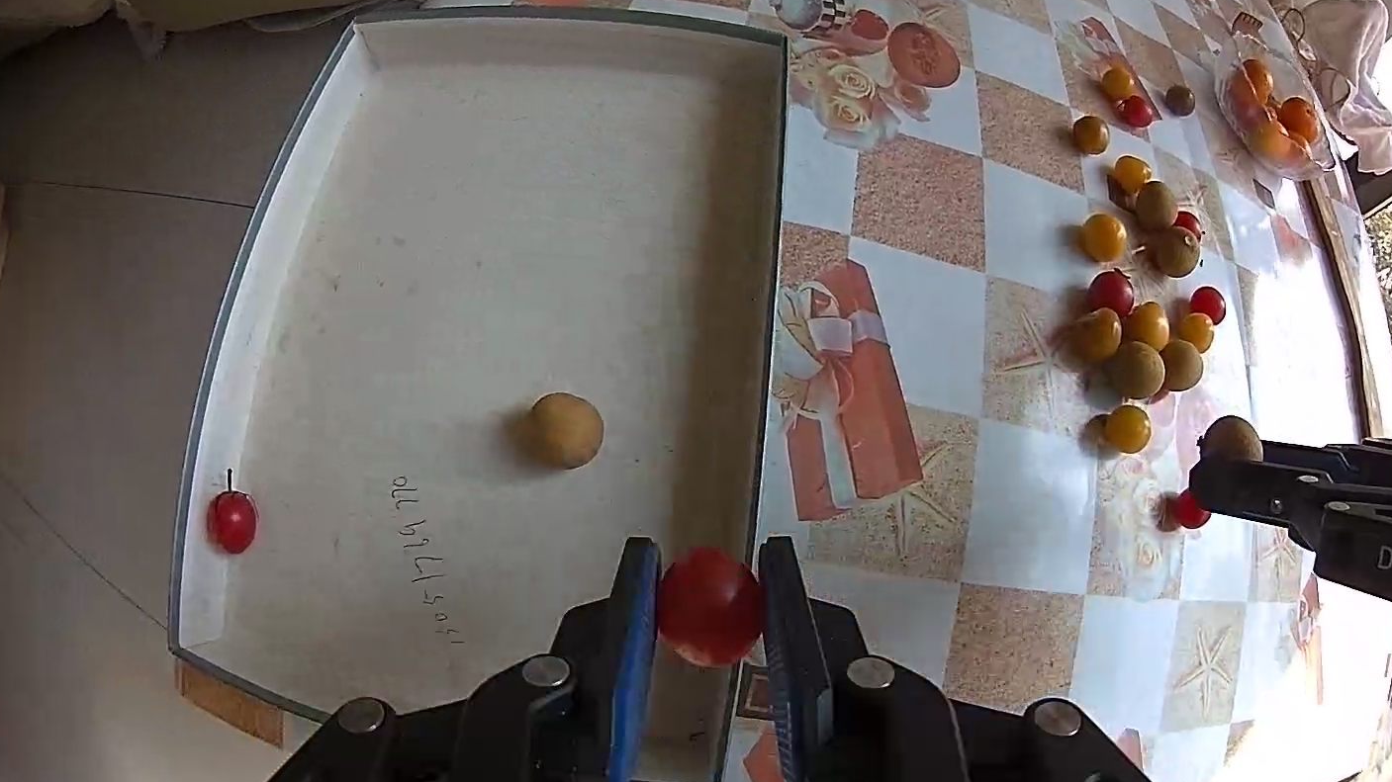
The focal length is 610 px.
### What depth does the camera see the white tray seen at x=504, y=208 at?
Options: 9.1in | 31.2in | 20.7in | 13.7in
9.1in

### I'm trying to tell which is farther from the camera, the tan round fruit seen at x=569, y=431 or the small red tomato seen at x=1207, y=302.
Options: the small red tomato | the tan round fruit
the small red tomato

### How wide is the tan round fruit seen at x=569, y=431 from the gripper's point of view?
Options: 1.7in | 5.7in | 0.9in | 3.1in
0.9in

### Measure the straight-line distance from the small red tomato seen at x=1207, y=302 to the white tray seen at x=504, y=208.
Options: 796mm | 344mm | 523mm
344mm

